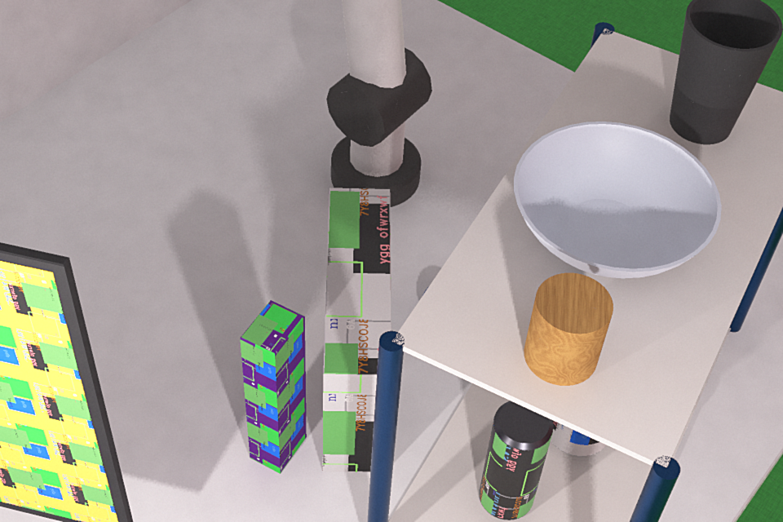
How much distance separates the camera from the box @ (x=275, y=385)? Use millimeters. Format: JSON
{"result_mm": 1048}
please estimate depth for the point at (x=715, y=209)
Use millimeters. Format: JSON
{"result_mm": 916}
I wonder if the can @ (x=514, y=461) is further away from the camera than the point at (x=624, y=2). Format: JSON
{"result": false}
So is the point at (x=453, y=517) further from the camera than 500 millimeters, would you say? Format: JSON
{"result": true}
